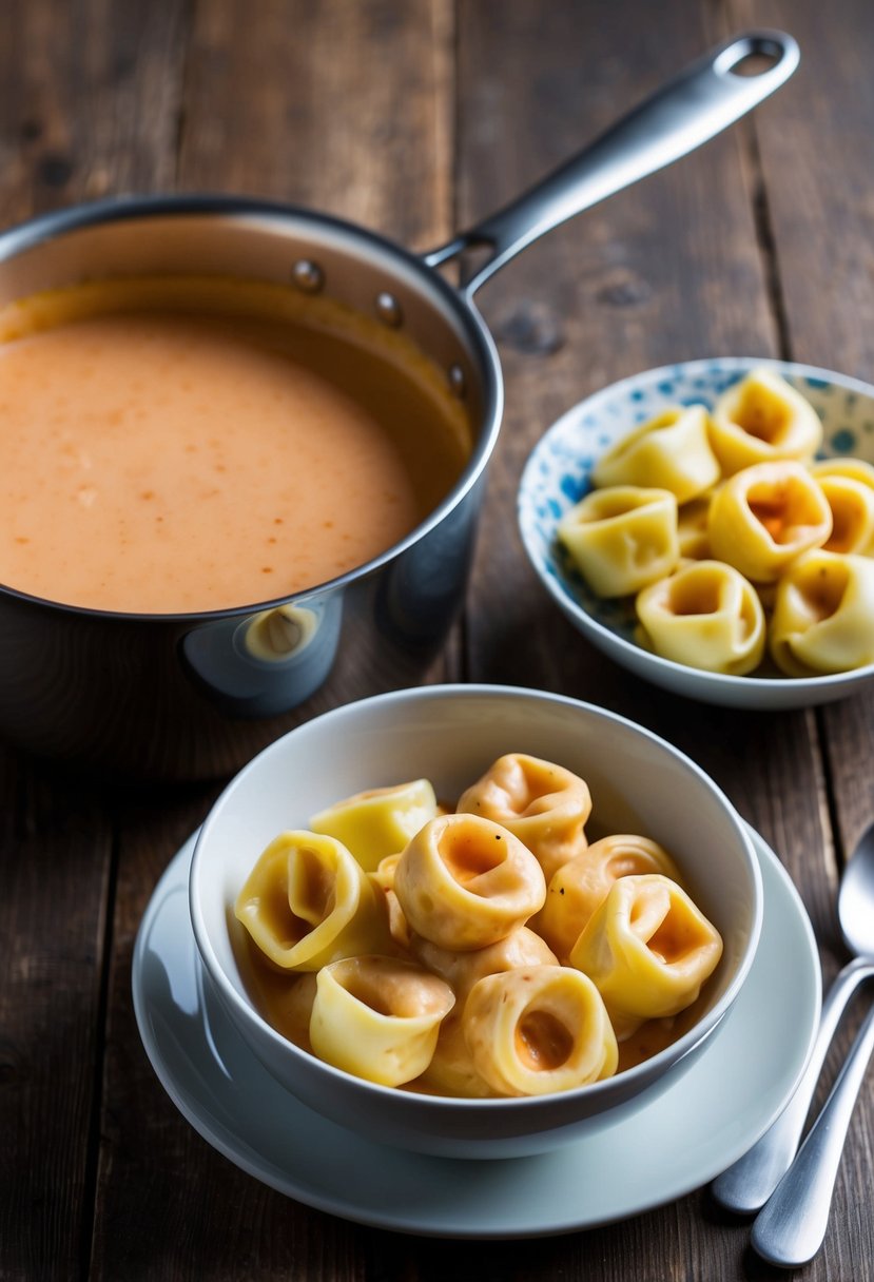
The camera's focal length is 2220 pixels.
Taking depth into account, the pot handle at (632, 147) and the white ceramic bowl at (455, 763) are 9.5 inches apart.
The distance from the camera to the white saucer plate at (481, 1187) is 21.5 inches.
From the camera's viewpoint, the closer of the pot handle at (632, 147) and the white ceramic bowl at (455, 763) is the white ceramic bowl.
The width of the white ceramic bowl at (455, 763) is 6.0 inches.
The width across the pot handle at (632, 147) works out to 0.8 inches.
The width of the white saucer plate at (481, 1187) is 6.2 inches.
